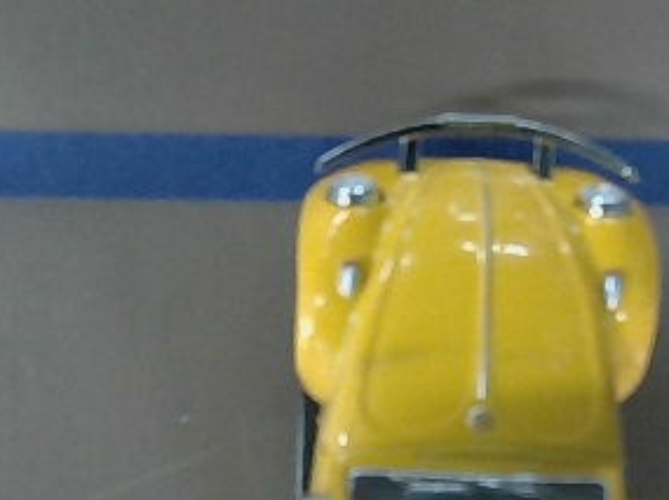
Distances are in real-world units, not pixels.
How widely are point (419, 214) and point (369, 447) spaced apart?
3.0 centimetres

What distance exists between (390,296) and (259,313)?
0.04 m

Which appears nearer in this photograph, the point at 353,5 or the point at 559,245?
the point at 559,245

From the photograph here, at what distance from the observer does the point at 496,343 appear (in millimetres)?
133

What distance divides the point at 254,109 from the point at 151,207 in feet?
0.07

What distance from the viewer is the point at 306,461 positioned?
173 millimetres

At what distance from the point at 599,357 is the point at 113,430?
0.08m

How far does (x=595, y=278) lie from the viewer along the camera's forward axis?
0.14m

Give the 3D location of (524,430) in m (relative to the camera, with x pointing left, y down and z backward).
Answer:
(-0.023, 0.022, -0.130)

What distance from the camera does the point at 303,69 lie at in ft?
0.55

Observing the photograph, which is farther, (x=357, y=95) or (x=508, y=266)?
(x=357, y=95)

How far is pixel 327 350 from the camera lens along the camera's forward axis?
14.2 cm

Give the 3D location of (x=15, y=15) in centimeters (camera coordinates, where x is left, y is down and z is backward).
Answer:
(4.8, -3.5, -16.6)

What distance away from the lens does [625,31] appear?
6.45 inches

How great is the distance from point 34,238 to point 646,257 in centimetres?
9.3

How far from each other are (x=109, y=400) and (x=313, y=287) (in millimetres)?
50

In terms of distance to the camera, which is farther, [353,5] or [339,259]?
[353,5]

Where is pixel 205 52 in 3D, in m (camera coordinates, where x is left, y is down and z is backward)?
(0.020, -0.030, -0.166)

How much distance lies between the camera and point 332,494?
130mm

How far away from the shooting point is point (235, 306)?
172 millimetres

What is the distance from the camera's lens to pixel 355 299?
0.465ft
